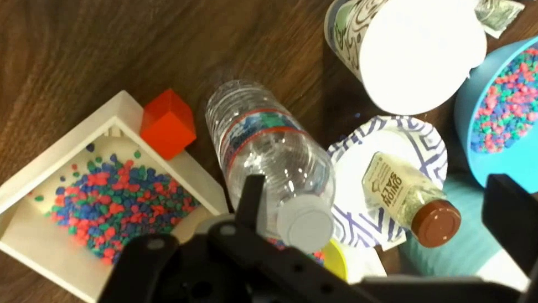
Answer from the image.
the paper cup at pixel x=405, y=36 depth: 10.5 inches
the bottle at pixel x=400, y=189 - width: 2.0 inches
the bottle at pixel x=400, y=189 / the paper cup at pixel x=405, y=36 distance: 6.5 inches
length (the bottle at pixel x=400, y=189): 4.4 inches
